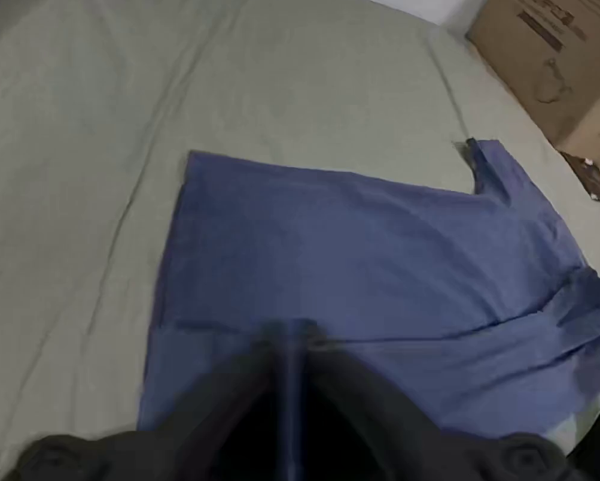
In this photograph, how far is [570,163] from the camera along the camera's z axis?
2.340 feet

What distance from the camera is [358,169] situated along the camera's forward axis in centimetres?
42.6

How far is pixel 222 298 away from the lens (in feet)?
0.945

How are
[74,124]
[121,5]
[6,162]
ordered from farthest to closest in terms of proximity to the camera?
1. [121,5]
2. [74,124]
3. [6,162]

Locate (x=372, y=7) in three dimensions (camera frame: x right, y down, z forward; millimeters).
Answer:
(225, -684, 836)

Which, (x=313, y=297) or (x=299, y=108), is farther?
(x=299, y=108)

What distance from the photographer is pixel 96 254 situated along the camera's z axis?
0.273m

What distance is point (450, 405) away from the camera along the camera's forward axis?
28.3cm

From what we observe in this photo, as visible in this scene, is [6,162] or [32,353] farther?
[6,162]

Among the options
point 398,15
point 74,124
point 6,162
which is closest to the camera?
point 6,162

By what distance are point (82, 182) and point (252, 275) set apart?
0.200 m

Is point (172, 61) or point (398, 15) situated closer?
point (172, 61)

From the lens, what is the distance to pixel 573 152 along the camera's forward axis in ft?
2.404

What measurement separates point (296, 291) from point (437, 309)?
15.5cm

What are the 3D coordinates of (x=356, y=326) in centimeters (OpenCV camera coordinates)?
(5.2, 8.1, 30.9)

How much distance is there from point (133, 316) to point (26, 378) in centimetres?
10.9

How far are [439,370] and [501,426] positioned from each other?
0.303 feet

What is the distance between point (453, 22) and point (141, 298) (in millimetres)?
1276

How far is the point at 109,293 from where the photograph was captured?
0.261m

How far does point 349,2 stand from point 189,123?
0.729m

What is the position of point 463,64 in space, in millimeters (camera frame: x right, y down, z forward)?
(473, -479, 802)

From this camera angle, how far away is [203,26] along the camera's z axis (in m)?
0.510

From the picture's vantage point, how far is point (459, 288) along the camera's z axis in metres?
0.369
